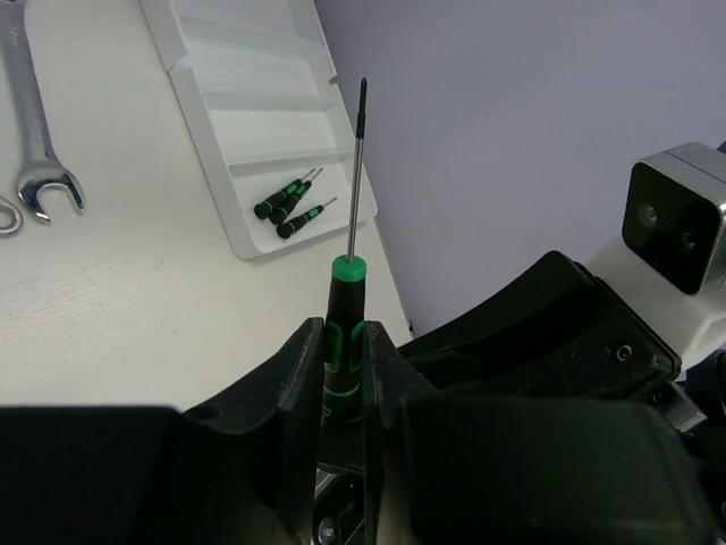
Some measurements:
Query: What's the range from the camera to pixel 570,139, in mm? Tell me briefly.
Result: The distance between the lens and pixel 570,139 is 606 millimetres.
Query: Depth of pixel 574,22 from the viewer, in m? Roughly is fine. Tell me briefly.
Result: Relative to the camera, pixel 574,22 sits at a depth of 0.57 metres.
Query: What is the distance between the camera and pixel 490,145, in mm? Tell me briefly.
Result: From the viewpoint of this photo, pixel 490,145 is 661 millimetres away.
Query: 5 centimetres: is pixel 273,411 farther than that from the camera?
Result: yes
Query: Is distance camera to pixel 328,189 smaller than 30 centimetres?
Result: no
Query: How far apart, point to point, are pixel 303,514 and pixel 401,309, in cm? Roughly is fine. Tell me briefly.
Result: The distance of pixel 303,514 from pixel 401,309 is about 66 centimetres.
